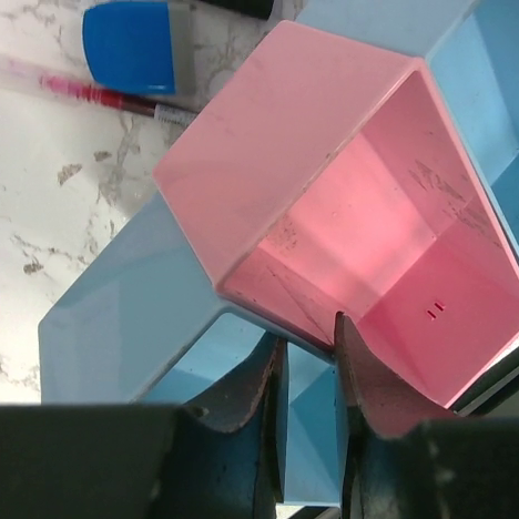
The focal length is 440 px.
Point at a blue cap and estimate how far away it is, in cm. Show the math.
Pixel: (138, 44)
Opposite edges: (84, 47), (192, 47)
Apparent size = 192 - 84 = 108 px
Actual size ~ 5.3 cm
Depth = focal length * actual size / apparent size = 440 * 5.3 / 108 = 21.6 cm
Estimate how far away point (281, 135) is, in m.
0.117
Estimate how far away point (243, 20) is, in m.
0.241
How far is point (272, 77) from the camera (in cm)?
12.9
